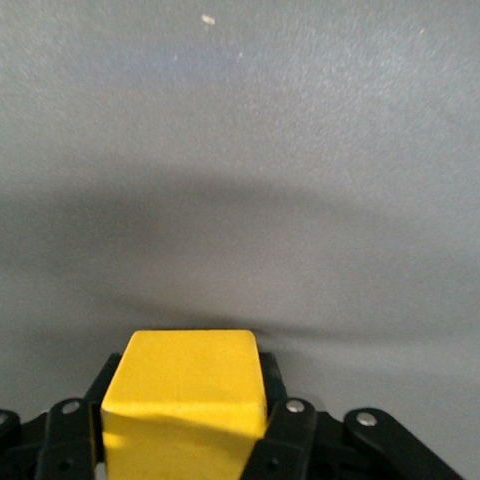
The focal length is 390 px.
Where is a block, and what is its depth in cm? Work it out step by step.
Position in the image: (185, 395)
Edges: (101, 405), (266, 405)
Size in the image = 266 - 101 = 165 px
Real size: about 4.7 cm
Distance from the camera = focal length * real size / size in the image = 390 * 4.7 / 165 = 11.1 cm
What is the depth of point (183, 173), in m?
0.152
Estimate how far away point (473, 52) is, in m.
0.140
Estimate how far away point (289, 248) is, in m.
0.157
